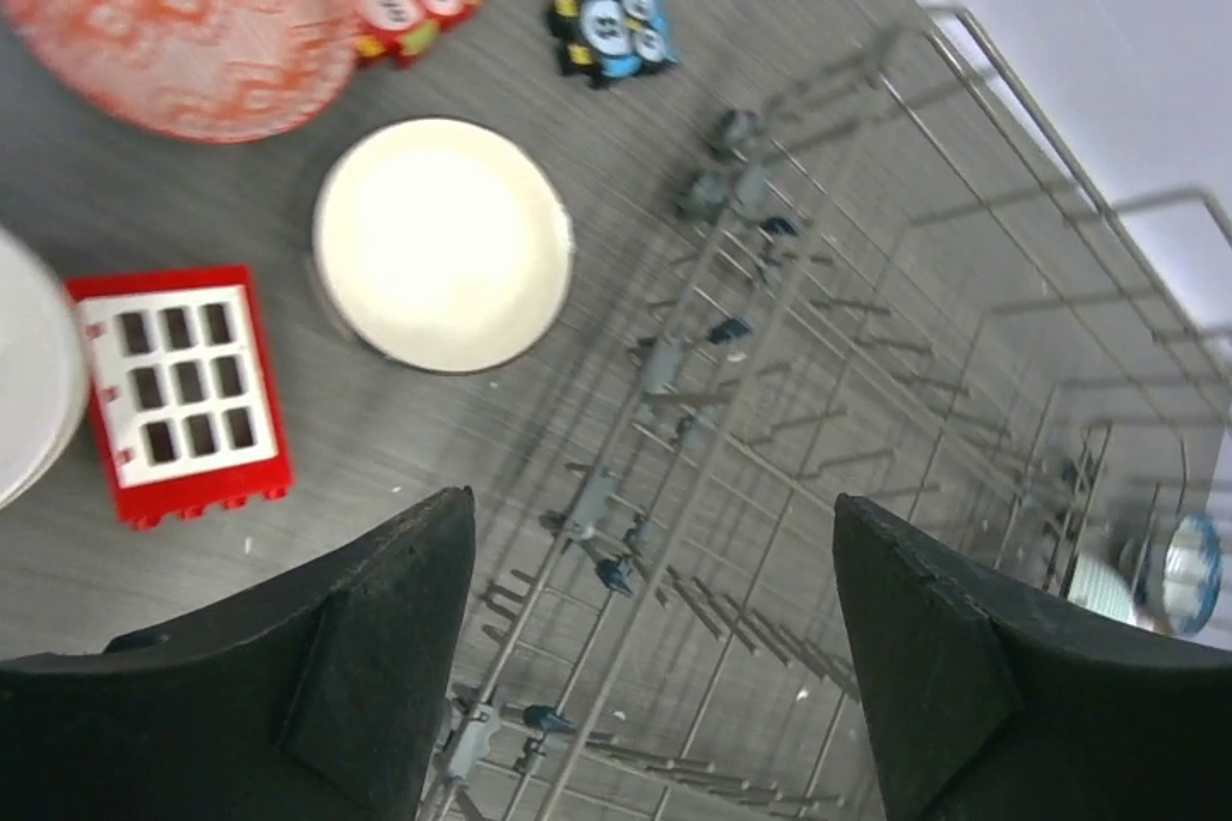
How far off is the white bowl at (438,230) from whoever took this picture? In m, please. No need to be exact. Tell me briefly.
Around 0.32m.
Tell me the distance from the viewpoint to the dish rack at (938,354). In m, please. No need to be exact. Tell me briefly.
Roughly 0.59m.
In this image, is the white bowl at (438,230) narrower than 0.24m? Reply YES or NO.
YES
